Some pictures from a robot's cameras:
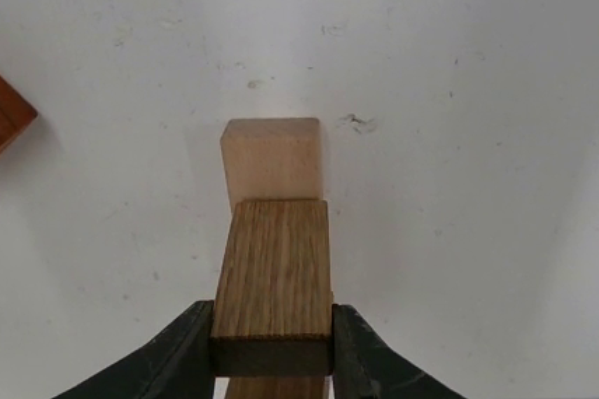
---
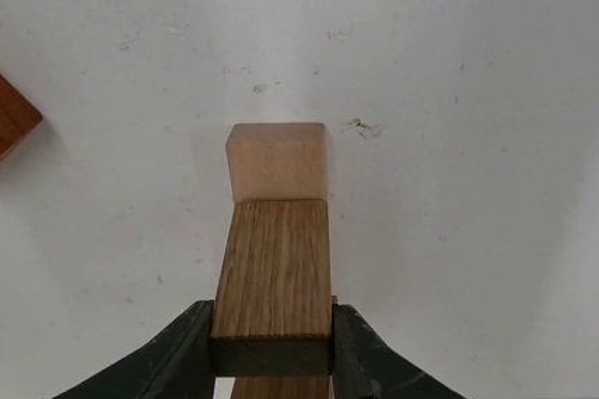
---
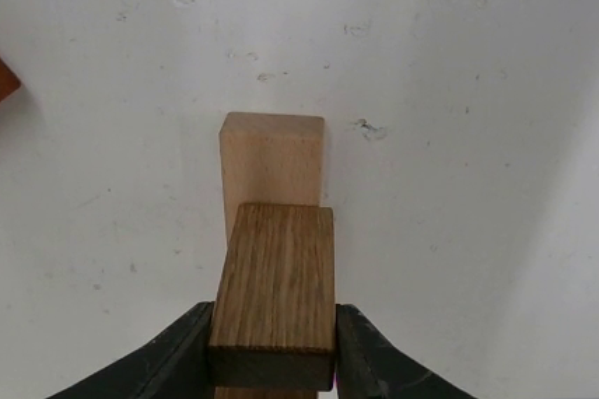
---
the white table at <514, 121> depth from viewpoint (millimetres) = 161
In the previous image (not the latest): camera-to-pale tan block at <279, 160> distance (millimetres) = 169
